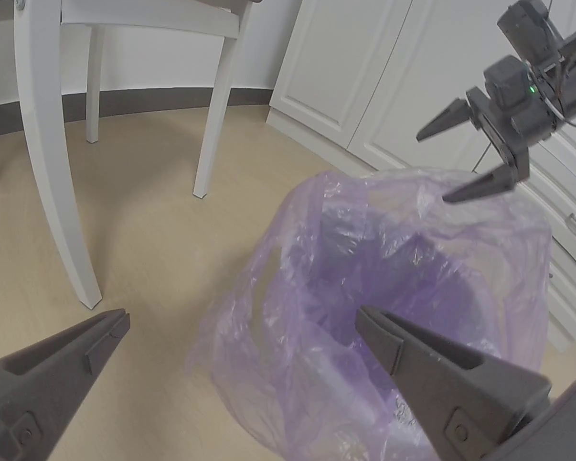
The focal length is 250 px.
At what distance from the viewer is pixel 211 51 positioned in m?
0.78

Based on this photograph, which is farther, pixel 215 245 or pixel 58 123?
pixel 215 245

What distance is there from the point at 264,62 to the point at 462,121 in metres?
1.08

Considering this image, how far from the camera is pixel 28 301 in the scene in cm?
23.4

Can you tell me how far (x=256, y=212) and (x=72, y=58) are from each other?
0.70 meters

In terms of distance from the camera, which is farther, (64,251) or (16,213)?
(16,213)

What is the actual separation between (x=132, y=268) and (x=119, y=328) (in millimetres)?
337

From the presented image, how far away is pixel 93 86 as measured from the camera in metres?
0.42

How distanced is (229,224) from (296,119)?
0.63m

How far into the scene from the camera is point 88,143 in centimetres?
50.6

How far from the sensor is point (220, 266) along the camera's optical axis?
0.44 meters

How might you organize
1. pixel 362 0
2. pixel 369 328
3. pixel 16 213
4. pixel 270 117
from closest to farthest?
pixel 369 328
pixel 16 213
pixel 362 0
pixel 270 117

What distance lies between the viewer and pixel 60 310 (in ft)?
0.84

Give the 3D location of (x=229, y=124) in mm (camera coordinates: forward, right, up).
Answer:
(909, -223, 422)

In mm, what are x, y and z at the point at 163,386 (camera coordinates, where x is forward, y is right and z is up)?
(268, -148, -207)

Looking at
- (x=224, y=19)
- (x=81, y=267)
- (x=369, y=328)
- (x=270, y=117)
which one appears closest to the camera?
(x=369, y=328)

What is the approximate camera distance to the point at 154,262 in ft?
1.26

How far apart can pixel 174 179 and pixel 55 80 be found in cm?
46.7

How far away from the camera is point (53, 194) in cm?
14.9

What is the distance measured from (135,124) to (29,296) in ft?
2.08

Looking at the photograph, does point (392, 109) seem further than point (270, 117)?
No

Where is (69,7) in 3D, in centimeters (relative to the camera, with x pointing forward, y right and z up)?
(7.6, -13.3, 13.9)

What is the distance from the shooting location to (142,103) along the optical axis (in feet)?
2.32
